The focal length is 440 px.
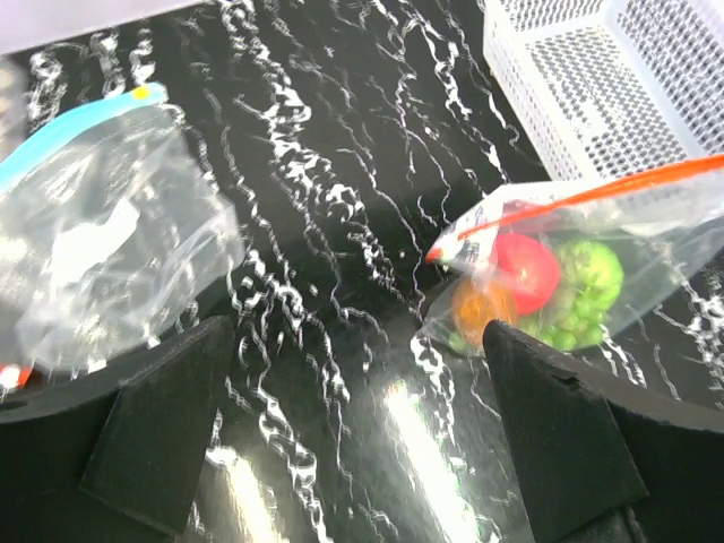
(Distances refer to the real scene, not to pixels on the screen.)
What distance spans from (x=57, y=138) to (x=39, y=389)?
0.233m

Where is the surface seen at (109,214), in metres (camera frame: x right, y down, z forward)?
(-0.255, -0.061, 0.438)

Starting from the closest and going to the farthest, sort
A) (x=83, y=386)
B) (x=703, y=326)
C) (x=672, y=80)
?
(x=83, y=386)
(x=703, y=326)
(x=672, y=80)

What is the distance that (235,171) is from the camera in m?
0.494

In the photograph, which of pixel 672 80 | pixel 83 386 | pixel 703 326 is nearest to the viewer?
pixel 83 386

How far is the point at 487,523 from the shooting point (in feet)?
1.336

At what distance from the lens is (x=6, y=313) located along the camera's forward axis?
39.3cm

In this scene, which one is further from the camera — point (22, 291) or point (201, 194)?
point (201, 194)

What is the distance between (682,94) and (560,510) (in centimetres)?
63.1

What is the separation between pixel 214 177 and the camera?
490mm

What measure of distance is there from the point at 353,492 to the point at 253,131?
1.313 ft

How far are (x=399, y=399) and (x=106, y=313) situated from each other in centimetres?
28.7

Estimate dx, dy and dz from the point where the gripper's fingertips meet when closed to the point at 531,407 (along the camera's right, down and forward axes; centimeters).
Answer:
(4.0, 1.1, -4.9)

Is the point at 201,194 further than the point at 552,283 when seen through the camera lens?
Yes

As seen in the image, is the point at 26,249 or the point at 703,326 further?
the point at 703,326

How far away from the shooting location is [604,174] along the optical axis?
1.716 ft

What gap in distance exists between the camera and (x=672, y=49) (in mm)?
533

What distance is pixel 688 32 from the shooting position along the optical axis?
1.687 feet

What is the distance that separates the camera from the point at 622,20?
0.574m

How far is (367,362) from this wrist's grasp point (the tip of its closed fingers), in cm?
30.1

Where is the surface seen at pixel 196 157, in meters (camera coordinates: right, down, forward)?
(-0.189, -0.133, 0.496)

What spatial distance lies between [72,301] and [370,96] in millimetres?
390

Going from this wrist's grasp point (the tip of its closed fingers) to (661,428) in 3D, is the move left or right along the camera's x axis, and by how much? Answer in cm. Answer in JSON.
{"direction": "right", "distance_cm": 4.4}

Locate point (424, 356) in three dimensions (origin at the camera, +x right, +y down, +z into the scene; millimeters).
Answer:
(62, 83, 449)

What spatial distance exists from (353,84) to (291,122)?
94mm

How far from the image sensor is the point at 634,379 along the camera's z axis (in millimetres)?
456

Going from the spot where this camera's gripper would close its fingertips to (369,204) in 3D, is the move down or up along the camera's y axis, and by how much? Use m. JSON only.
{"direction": "up", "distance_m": 0.099}
